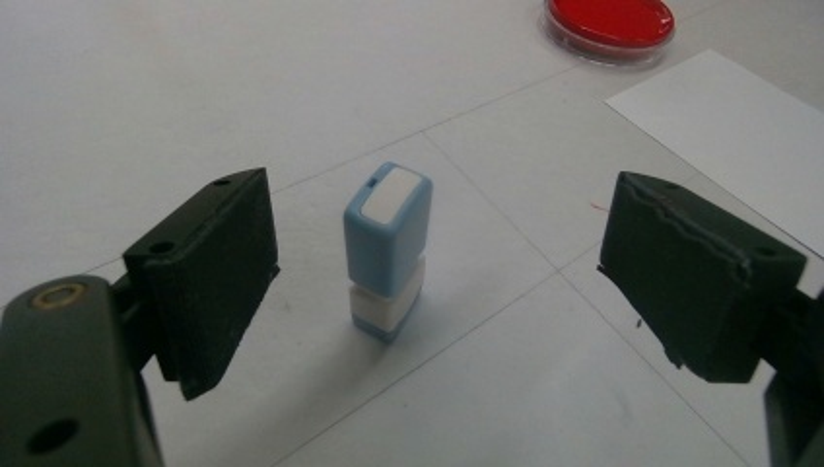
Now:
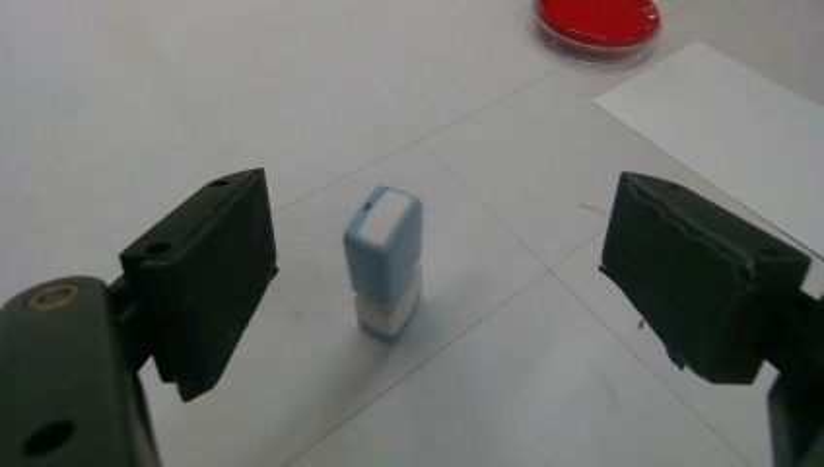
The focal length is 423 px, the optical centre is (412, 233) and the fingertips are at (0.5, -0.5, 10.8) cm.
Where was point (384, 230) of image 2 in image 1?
[390, 209]
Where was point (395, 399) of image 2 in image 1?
[389, 403]
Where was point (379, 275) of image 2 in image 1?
[382, 260]
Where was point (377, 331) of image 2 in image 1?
[373, 327]
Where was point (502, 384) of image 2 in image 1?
[505, 390]
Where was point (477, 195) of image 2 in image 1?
[483, 190]
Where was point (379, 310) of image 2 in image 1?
[378, 302]
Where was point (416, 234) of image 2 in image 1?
[424, 217]
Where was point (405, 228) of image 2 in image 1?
[413, 209]
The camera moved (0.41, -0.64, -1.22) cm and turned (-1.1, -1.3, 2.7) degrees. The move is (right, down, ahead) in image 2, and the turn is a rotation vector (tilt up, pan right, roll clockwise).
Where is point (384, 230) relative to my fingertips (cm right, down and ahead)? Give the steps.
Same point in image 1: (390, 209)
Lens distortion: small
With the camera's turn undone = (390, 209) rotated by (1.1, 1.3, -2.7) degrees = (398, 202)
Disparity in y = 202 − 230 = -28 px
Pixels from centre = 202 − 233 = -31 px
Depth = (focal length × move down − pixels from centre × move ahead) / disparity = (423 × (-0.64) − (-31) × (-1.22)) / (-28) = (-270.72 − 37.82) / (-28) = -308.54 / (-28) = 11.0 cm
Right of the camera = (x − centre x) × depth / focal length = (384 − 412) × 11.0 / 423 = -0.7 cm
Down from the camera = (y − centre y) × depth / focal length = (230 − 233) × 11.0 / 423 = -0.1 cm
Offset = (right, down, depth) − fingertips = (-0.7, -0.1, 11.0) − (0.5, -0.5, 10.8) = (-1.2, 0.4, 0.2) cm
Between the fingers? yes
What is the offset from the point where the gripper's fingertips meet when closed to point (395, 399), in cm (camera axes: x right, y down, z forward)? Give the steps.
Same point in image 1: (389, 403)
Lens distortion: small
With the camera's turn undone = (389, 403) rotated by (1.1, 1.3, -2.7) degrees = (407, 394)
Disparity in x = 407 − 395 = 12 px
Pixels from centre = 407 − 412 = -5 px
Depth = (focal length × move right − pixels from centre × move ahead) / disparity = (423 × 0.41 − (-5) × (-1.22)) / 12 = (173.43 − 6.1) / 12 = 167.33 / 12 = 13.9 cm
Right of the camera = (x − centre x) × depth / focal length = (395 − 412) × 13.9 / 423 = -0.6 cm
Down from the camera = (y − centre y) × depth / focal length = (399 − 233) × 13.9 / 423 = 5.5 cm
Offset = (right, down, depth) − fingertips = (-0.6, 5.5, 13.9) − (0.5, -0.5, 10.8) = (-1.1, 6.0, 3.1) cm
Between the fingers? no
